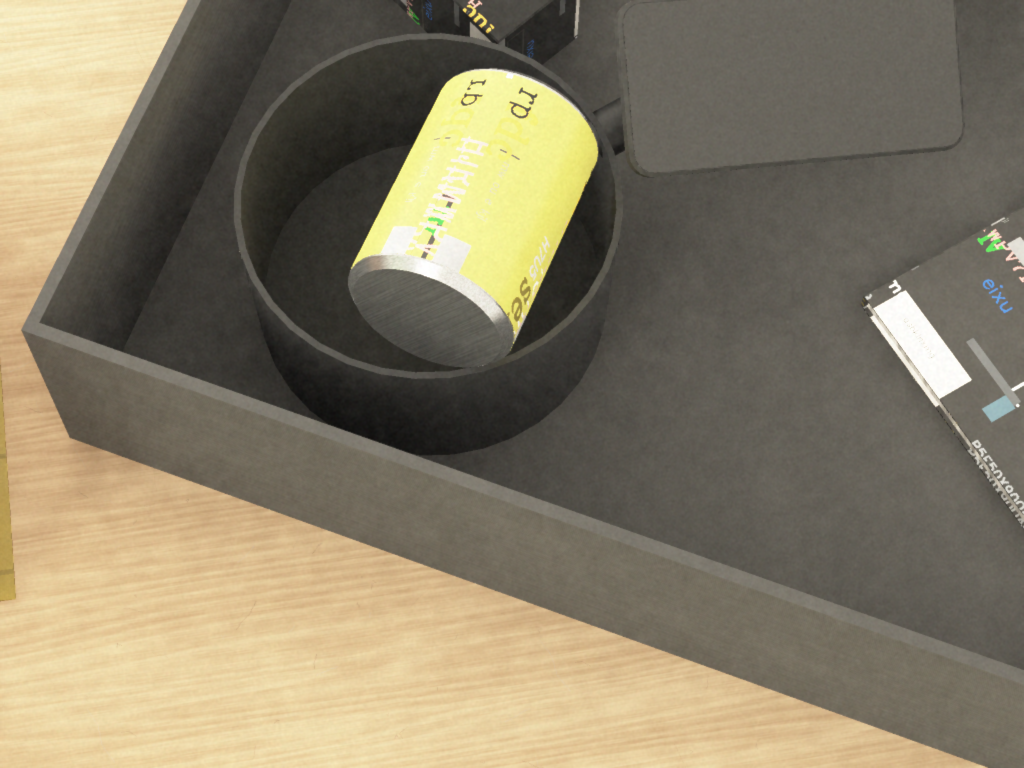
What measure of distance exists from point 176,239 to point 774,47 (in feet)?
0.992

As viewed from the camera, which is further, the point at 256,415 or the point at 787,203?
the point at 787,203

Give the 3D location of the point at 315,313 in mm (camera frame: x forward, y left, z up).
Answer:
(1079, 92, 33)

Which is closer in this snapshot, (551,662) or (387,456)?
(387,456)

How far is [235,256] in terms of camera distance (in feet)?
3.591

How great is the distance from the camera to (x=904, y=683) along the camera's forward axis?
0.944 m

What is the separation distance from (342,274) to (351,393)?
10.3cm

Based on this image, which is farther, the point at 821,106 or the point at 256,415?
the point at 821,106

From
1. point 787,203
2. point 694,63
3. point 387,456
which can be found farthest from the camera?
point 787,203

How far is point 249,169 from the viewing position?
1.014m

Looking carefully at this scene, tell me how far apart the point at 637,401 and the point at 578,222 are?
95mm

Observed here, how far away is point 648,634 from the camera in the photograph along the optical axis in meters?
1.009

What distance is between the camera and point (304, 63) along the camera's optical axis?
113.7cm

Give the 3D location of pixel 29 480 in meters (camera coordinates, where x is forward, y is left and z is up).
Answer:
(1.052, 0.221, -0.044)

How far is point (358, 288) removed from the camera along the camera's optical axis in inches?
37.30

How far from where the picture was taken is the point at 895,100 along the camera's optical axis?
1015 millimetres

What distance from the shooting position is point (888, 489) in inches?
41.37

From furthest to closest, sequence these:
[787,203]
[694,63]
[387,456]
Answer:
1. [787,203]
2. [694,63]
3. [387,456]

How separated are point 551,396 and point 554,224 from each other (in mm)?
112

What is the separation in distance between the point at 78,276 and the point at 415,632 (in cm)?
21.7

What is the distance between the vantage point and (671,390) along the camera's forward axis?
3.508ft

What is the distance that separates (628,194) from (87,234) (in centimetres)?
27.5

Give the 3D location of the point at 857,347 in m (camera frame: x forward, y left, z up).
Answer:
(1.079, -0.163, 0.017)
